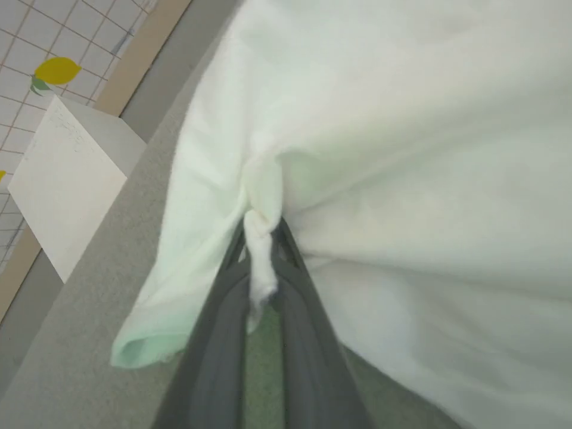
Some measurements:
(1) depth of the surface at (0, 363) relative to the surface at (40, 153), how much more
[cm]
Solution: 25.5 cm.
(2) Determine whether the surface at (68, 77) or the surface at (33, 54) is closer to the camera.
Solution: The surface at (33, 54).
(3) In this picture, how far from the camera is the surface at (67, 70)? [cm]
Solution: 46.1 cm.
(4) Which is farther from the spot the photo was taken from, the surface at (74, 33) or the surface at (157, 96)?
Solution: The surface at (157, 96).
